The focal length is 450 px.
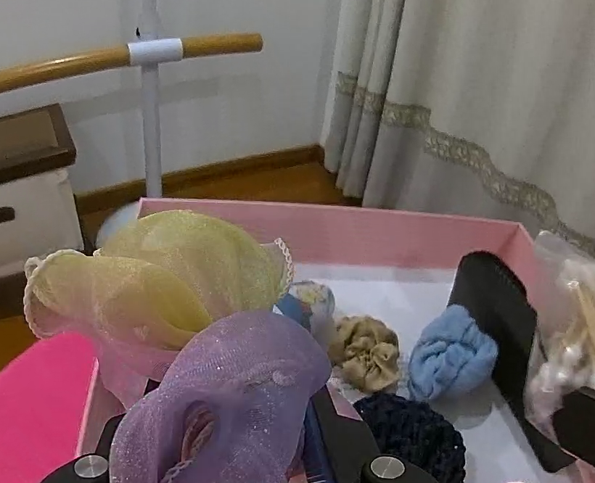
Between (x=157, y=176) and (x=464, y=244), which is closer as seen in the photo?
(x=464, y=244)

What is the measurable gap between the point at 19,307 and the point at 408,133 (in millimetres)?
1267

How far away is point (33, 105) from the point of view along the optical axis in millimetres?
1076

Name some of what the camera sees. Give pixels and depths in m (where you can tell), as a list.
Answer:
- beige scrunchie [367, 348]
- ballet barre [153, 51]: 0.892 m
- light blue cloth [450, 355]
- pink box [327, 214]: 0.381 m

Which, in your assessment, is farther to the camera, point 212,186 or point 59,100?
point 212,186

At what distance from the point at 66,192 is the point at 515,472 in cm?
105.4

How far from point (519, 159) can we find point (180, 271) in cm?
111.8

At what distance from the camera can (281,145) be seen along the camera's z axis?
66.61 inches

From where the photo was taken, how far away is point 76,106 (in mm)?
1152

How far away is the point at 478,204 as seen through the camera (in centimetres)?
121.3

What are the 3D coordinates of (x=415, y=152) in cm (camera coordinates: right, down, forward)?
(37.1, -27.6, 137.7)

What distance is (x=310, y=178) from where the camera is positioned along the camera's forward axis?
1.76 metres

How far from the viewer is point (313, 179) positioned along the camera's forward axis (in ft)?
5.79

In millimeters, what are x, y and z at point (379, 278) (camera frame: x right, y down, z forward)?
(73, 32, 401)

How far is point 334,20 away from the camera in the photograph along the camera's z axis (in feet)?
4.80

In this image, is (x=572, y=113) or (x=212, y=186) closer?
(x=572, y=113)

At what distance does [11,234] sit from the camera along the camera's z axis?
0.94 meters

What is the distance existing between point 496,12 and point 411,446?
1074 mm
